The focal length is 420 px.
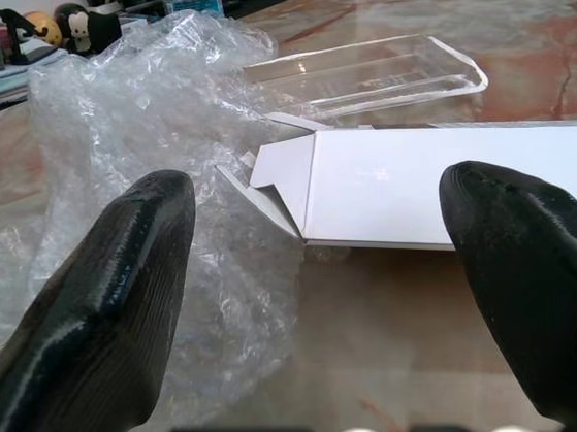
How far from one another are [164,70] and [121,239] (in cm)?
10.4

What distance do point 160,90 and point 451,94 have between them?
189 mm

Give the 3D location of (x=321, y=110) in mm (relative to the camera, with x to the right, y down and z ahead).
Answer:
(20, -65, 261)

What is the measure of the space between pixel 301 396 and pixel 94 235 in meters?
0.087

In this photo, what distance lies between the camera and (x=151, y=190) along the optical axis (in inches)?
3.17

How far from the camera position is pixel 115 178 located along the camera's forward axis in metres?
0.133

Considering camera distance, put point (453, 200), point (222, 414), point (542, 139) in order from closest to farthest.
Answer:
point (453, 200), point (222, 414), point (542, 139)

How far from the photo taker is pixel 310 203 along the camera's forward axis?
5.47 inches

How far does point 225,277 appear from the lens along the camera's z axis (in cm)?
13.0

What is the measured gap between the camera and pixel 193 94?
0.518 ft

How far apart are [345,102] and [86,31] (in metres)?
1.156

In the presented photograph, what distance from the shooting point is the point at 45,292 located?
0.060 meters

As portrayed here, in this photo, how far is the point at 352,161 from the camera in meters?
0.154

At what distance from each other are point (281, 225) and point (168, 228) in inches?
2.45

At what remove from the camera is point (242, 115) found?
0.582ft

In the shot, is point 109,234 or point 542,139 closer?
point 109,234

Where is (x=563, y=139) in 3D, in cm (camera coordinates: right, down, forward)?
(9.6, -2.7, 15.1)

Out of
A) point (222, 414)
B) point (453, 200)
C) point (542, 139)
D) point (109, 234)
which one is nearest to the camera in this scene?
point (109, 234)

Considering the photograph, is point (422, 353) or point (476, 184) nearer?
point (476, 184)

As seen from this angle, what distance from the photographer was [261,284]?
5.23 inches

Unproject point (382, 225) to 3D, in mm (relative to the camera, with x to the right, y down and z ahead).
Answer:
(28, 3, 130)

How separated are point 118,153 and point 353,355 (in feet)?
0.333

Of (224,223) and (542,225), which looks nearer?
(542,225)
